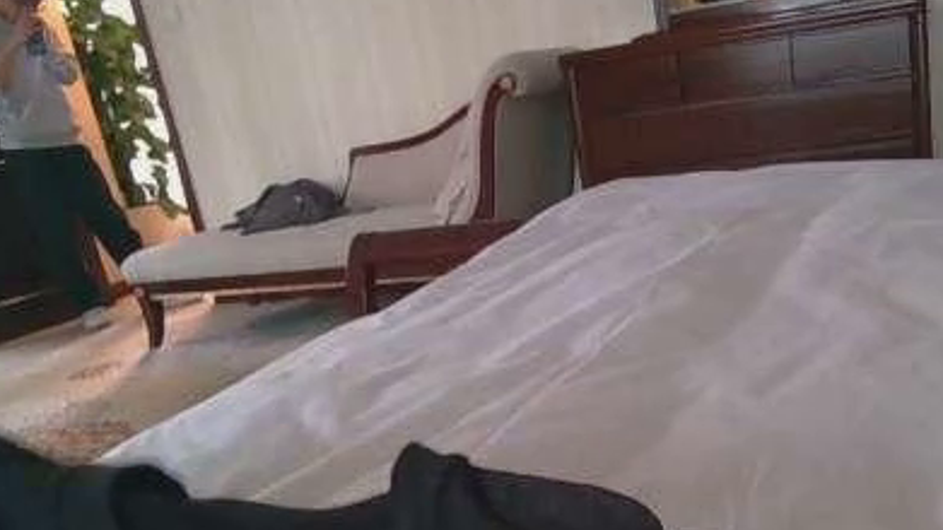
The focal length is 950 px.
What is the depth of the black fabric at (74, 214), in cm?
435.7
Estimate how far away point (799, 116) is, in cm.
296.5
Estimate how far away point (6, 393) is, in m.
3.525
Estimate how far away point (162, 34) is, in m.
4.147
